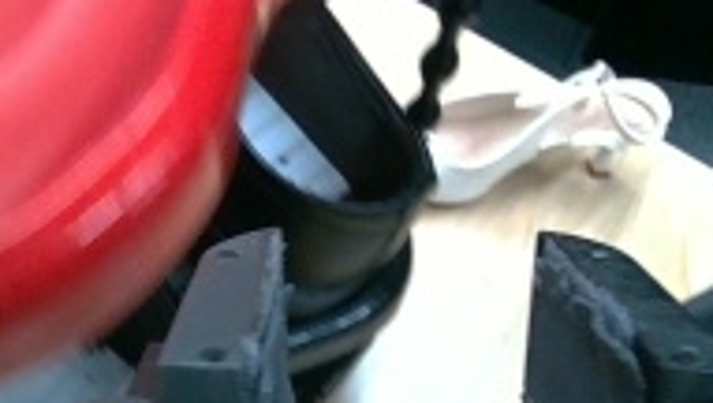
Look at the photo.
distance between pixel column 341, row 91 and pixel column 42, row 289 (cm)	25.5
pixel column 558, row 65 / pixel column 479, row 203 distance (cm)	105.6
camera-to-pixel column 341, row 91 distance (cm)	35.6
pixel column 397, row 31 distance from pixel column 31, row 65 (cm)	57.3
pixel column 397, row 31 z distance from camera (cm)	69.5
pixel column 83, row 210 z-depth (cm)	11.4
pixel column 479, row 203 distance from lens (cm)	57.6
